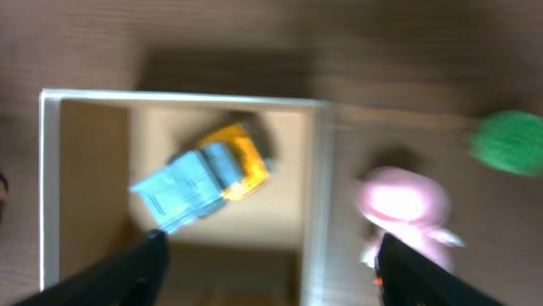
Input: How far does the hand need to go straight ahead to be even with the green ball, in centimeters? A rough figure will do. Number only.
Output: 15
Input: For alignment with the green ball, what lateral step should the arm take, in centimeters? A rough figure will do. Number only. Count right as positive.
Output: 20
